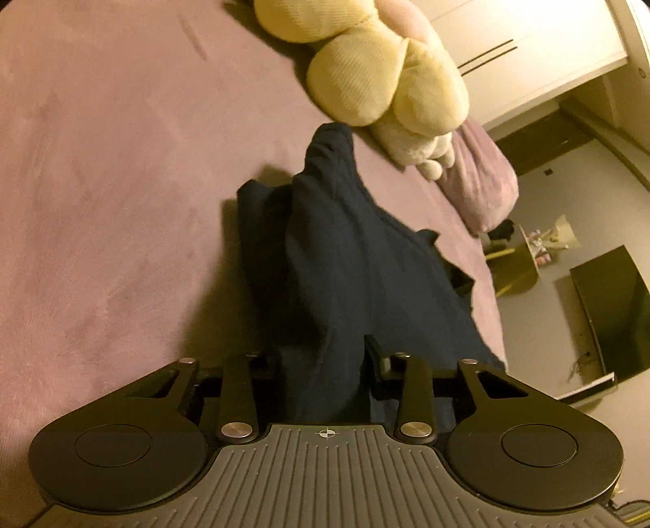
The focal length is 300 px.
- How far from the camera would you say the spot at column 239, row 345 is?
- About 170 millimeters.
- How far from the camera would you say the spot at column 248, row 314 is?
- About 185 millimeters.
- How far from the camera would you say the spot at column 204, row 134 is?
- About 213 millimeters.
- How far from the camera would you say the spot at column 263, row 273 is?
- About 174 millimeters.
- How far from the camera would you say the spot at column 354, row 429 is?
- About 63 millimeters.
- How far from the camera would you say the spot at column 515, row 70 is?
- About 1447 millimeters.
